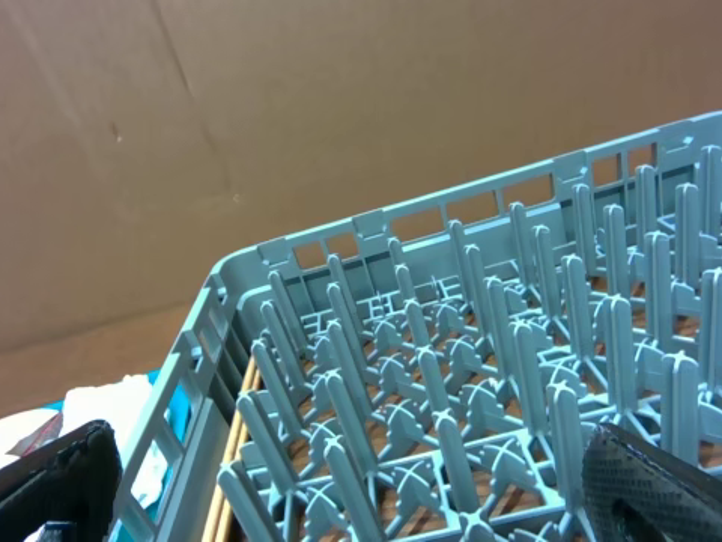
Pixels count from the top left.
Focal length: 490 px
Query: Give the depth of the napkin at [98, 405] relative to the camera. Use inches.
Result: 14.7 inches.
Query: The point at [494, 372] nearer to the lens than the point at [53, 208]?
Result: Yes.
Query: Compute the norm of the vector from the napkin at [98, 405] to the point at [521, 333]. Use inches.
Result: 12.5 inches.
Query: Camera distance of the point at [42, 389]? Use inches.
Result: 21.6 inches.
